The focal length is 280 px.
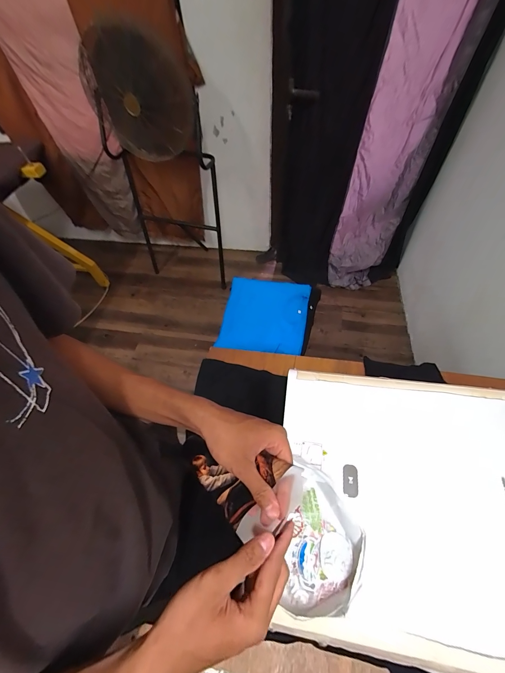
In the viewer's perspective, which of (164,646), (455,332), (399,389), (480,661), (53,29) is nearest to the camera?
(164,646)

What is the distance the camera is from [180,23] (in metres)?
1.164

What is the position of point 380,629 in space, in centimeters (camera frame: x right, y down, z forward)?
(17.4, 39.8, 38.4)

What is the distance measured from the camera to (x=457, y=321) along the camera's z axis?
1.931 meters

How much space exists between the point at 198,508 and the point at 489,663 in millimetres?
555

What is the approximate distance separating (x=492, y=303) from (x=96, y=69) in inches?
93.98

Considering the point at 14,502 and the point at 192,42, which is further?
the point at 192,42

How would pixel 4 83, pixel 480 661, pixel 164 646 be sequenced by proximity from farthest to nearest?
pixel 4 83
pixel 480 661
pixel 164 646

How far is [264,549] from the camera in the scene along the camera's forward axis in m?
0.273

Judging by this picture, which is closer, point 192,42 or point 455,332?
point 192,42

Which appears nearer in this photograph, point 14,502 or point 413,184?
point 14,502

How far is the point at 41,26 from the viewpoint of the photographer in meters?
1.157

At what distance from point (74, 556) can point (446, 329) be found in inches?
91.85

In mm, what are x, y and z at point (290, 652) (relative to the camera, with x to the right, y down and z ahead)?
(67, 550, 491)

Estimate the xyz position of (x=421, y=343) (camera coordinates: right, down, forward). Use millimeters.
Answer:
(1282, 53, 2148)

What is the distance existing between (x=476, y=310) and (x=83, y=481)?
2.269m

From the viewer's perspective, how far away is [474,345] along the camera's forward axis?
1.884 meters

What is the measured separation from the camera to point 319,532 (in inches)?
16.86

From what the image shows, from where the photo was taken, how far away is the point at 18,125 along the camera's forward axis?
155.5 cm

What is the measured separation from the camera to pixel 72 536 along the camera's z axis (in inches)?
9.45

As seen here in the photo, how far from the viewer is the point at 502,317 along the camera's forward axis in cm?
174.4

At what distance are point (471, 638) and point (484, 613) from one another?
3.8 cm

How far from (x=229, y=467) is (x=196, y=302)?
173.4cm
